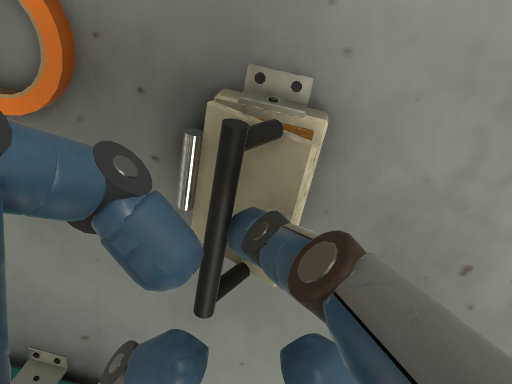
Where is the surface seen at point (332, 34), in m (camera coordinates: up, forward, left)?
(0.078, 0.194, -0.038)

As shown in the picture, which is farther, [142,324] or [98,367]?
[98,367]

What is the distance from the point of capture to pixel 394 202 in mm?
230

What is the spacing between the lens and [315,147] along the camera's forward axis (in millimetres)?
163

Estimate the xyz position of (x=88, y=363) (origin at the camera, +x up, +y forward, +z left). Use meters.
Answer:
(-0.152, 0.345, 0.148)

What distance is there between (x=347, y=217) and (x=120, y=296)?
18.4 cm

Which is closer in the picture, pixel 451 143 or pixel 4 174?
pixel 4 174

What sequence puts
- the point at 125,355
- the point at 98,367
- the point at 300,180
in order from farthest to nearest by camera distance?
the point at 98,367, the point at 300,180, the point at 125,355

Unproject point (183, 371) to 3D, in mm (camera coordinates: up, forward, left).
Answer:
(-60, 130, 24)

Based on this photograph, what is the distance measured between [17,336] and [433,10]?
396 millimetres

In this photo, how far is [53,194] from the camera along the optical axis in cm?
9.1

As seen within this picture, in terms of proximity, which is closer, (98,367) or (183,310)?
(183,310)

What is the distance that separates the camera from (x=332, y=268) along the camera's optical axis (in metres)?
0.094

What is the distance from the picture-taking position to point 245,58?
0.206 metres

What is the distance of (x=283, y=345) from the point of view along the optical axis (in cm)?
29.8

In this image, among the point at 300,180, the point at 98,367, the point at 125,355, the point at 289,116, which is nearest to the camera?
the point at 125,355

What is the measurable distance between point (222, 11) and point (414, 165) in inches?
5.19

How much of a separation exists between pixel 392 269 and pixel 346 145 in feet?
0.452

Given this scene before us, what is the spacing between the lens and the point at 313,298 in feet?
0.307

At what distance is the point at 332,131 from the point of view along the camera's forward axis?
21.6 cm

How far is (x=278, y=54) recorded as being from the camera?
0.664 ft

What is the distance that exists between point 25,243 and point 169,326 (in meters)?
0.125
